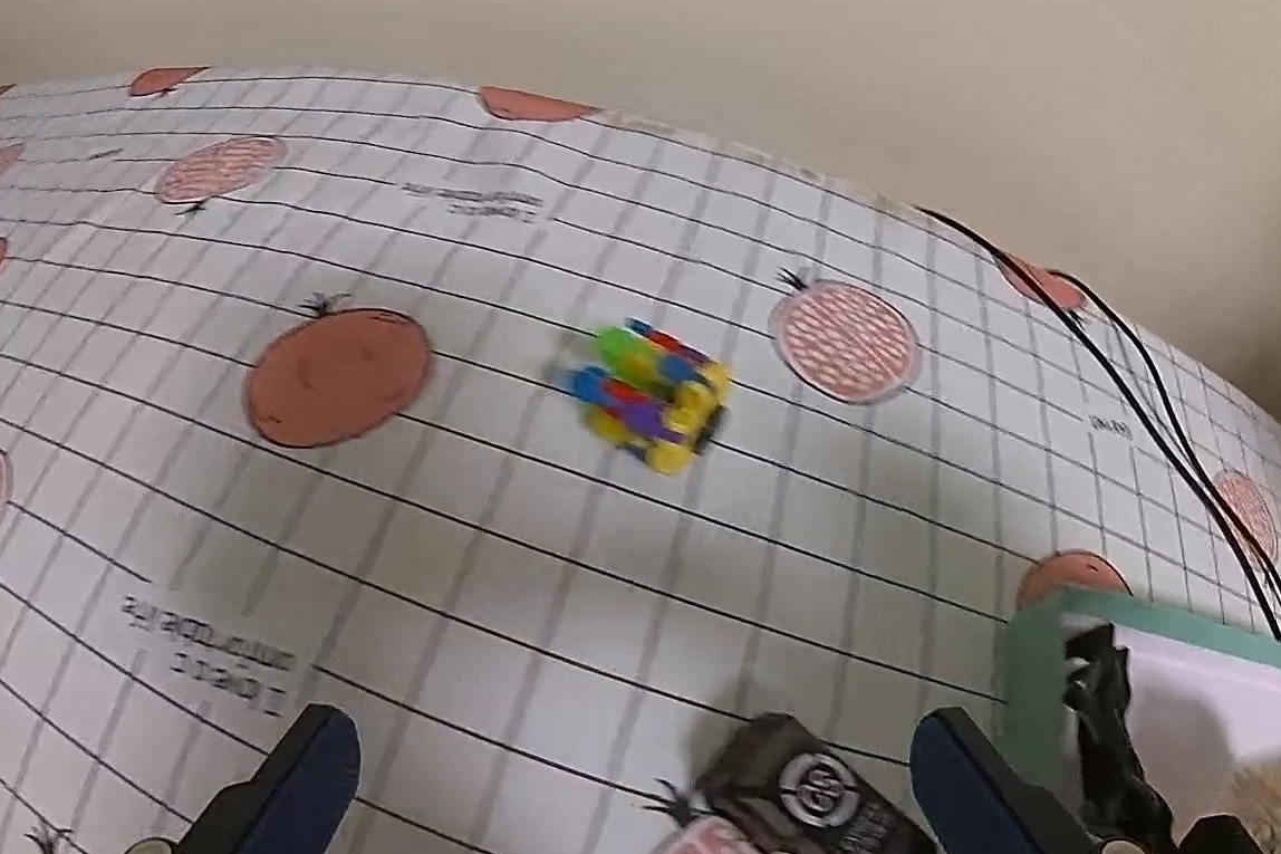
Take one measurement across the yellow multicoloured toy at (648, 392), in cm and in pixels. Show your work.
Actual size ≈ 3.9 cm
Endpoints: (603, 364), (714, 433)
Size in pixels = √((714 - 603)² + (433 - 364)²) = 131 px
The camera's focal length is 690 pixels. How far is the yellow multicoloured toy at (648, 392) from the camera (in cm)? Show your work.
Distance from the camera = focal length × actual size / size in pixels = 690 × 3.9 / 131 = 20.5 cm
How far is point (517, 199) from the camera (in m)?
0.277
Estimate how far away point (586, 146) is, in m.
0.304
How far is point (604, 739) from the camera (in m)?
0.181
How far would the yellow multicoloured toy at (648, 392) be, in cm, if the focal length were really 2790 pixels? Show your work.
Distance from the camera = focal length × actual size / size in pixels = 2790 × 3.9 / 131 = 83.1 cm
